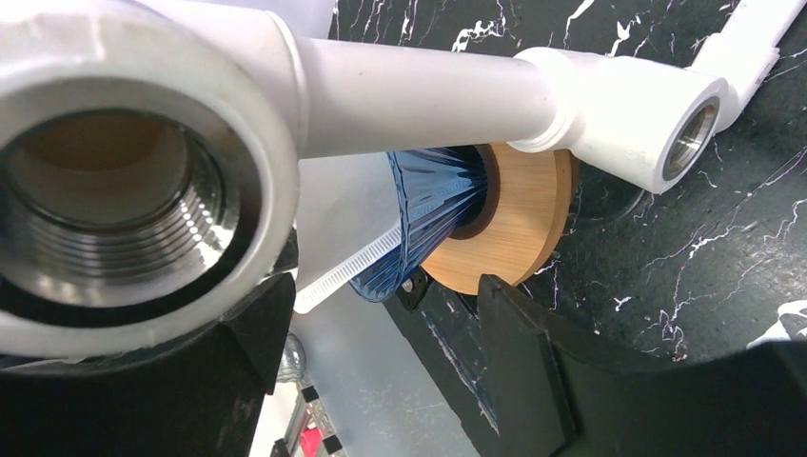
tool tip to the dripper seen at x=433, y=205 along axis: 0.04 metres
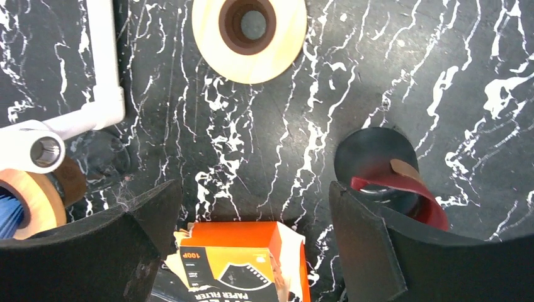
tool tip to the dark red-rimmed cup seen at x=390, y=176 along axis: 0.04 metres
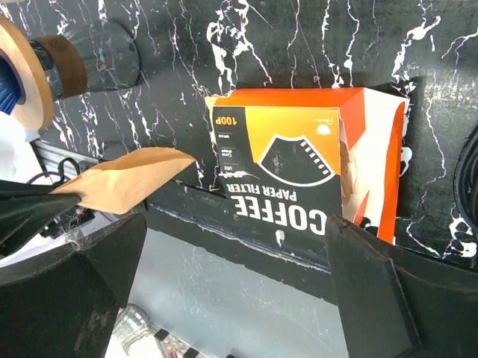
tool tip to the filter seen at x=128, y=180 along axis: 0.12 metres
